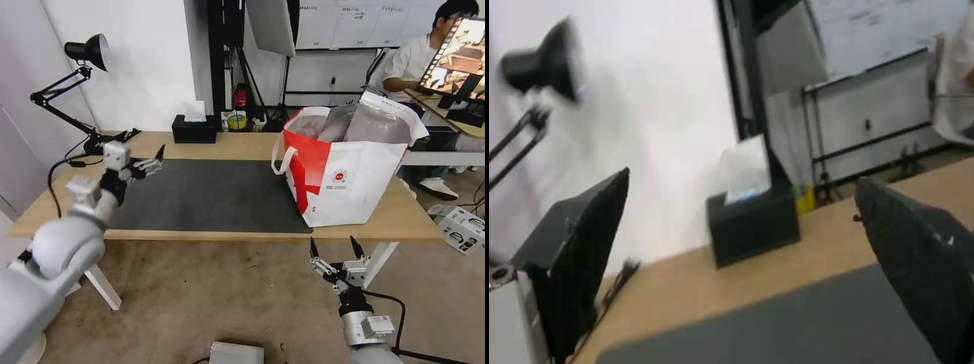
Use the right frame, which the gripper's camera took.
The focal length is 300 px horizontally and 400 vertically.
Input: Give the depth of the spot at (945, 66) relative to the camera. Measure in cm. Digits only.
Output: 199.5
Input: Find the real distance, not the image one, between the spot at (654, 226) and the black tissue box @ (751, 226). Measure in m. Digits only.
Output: 0.271
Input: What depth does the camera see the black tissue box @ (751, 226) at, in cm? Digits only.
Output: 66.0
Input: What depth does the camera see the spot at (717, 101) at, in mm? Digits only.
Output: 726
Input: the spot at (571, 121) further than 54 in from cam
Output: no
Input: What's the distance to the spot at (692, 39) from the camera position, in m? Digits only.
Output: 0.696
